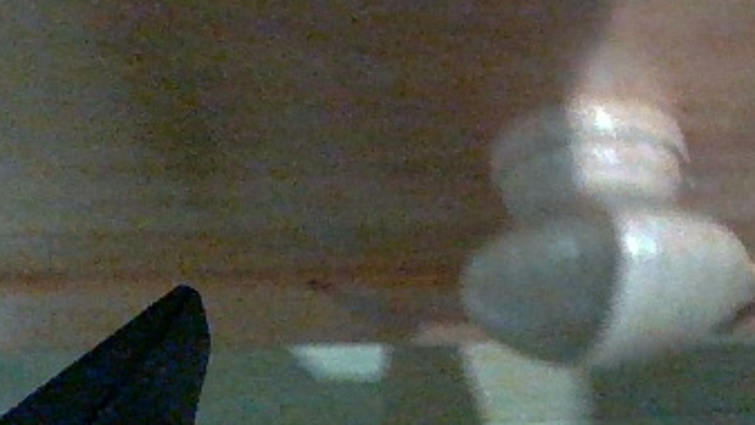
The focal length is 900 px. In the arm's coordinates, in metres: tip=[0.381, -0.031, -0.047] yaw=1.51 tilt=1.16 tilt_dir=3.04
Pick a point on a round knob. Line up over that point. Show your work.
Round knob: pixel (608, 274)
Where the gripper would land: (563, 328)
Error right in the image: about -0.003 m
Error up in the image: about -0.007 m, after correcting for the viewing angle (in raw pixels, the point is above the landing spot)
Image right, in the arm's axes = (cos(yaw), sin(yaw)) = (cos(1.51), sin(1.51)) = (0.061, 0.998)
Image up, in the arm's axes = (-sin(yaw), cos(yaw)) = (-0.998, 0.061)
Move = error right * image right + error up * image up = -0.003 * (0.061, 0.998) + (-0.007) * (-0.998, 0.061) = (0.007, -0.003) m
Target = tip + move = (0.381, -0.031) + (0.007, -0.003) = (0.388, -0.034) m
Distance to move = sqrt(0.007^2 + (-0.003)^2) = 0.008 m
Lined up before moving (within 0.02 m)? 0.008 < 0.02, so yes
